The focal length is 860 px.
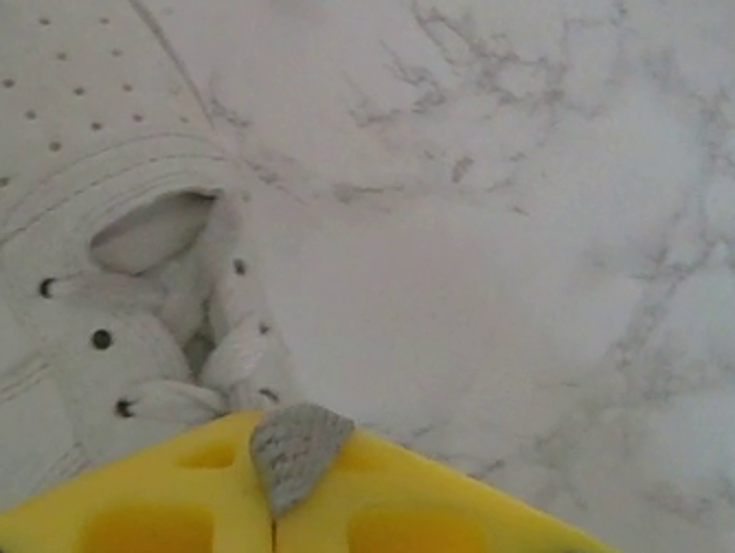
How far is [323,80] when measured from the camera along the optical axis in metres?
0.283

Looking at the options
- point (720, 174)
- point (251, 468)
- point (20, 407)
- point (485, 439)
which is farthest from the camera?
point (720, 174)

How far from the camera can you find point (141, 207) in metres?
0.155

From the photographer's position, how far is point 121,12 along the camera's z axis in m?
0.176

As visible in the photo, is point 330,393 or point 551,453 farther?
point 551,453

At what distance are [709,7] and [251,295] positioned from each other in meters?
0.395

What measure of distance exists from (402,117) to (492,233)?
0.190 ft

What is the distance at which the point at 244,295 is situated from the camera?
16.5cm

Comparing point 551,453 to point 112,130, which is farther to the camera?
point 551,453

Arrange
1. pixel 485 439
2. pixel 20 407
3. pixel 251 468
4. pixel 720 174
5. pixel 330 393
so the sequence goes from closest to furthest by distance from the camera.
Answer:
pixel 251 468
pixel 20 407
pixel 330 393
pixel 485 439
pixel 720 174

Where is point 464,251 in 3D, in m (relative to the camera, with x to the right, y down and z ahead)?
(0.034, -0.010, 0.319)

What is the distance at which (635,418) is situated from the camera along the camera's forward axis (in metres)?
0.376

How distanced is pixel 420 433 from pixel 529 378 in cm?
6.1

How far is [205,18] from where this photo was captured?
25.3cm

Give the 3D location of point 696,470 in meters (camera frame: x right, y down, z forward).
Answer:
(0.142, 0.084, 0.402)

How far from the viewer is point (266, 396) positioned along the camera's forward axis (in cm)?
15.8

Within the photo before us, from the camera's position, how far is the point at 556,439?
1.117 feet

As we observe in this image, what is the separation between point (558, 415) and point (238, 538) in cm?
28.8

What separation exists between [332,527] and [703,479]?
1.218 ft

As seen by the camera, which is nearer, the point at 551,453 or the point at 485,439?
the point at 485,439

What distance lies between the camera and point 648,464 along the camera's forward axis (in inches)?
14.91

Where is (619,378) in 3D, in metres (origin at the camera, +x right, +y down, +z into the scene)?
(0.103, 0.041, 0.373)

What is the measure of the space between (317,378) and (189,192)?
0.379ft
